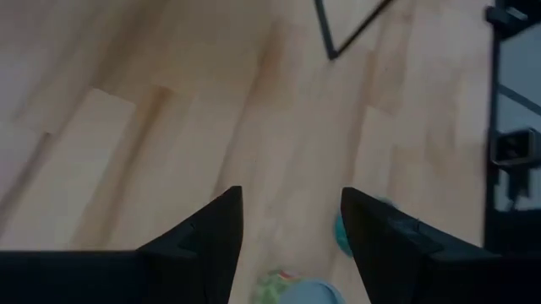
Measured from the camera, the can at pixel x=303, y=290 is 0.207 m away.
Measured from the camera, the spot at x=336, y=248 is 0.280 m away.
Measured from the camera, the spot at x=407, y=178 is 0.327 m away.
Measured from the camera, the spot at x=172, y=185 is 0.247 m away.
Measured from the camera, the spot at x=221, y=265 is 0.073 m away.
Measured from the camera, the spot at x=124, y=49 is 0.260 m away.
